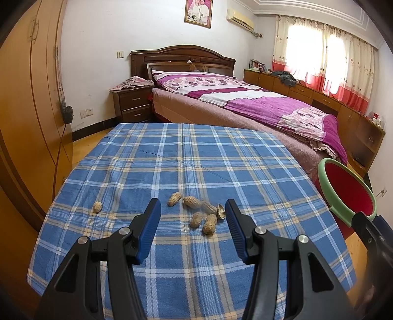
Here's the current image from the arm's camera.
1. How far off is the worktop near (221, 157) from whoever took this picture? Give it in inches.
About 13.8 inches from the camera.
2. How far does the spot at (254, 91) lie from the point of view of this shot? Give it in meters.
Maybe 1.667 meters.
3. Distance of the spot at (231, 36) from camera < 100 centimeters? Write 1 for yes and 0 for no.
0
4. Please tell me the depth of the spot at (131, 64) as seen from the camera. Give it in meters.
That's 1.513 meters.
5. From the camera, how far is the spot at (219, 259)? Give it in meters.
0.165 meters.
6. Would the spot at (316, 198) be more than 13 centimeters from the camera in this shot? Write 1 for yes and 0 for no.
1
